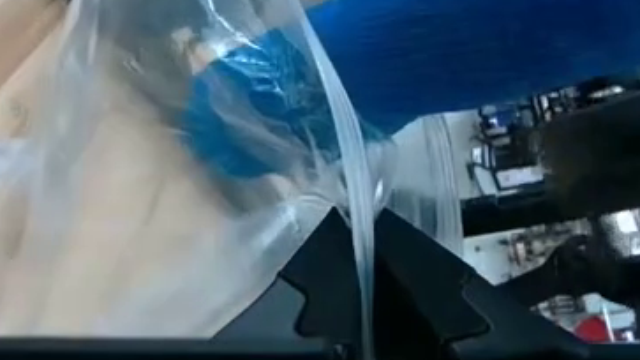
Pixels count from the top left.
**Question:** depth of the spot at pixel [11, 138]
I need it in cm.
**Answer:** 43.3 cm

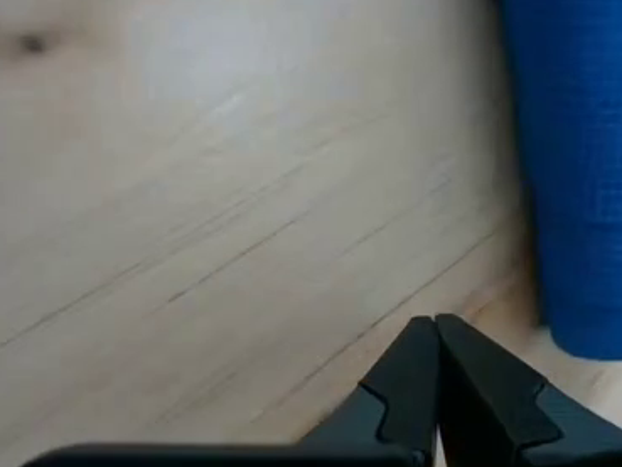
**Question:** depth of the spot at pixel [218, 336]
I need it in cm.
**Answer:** 10.1 cm

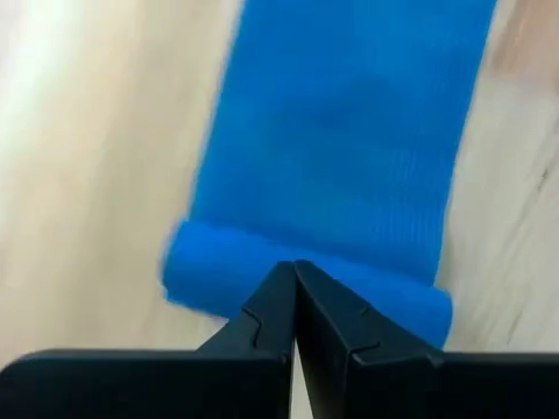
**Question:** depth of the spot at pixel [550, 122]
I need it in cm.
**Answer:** 15.9 cm

